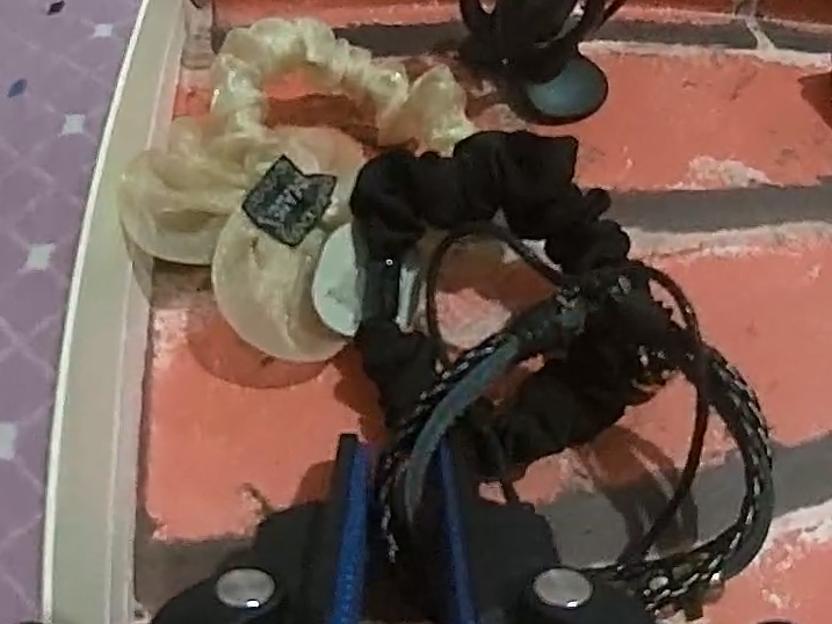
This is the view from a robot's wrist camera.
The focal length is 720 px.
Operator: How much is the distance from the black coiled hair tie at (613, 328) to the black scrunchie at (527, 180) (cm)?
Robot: 3.4cm
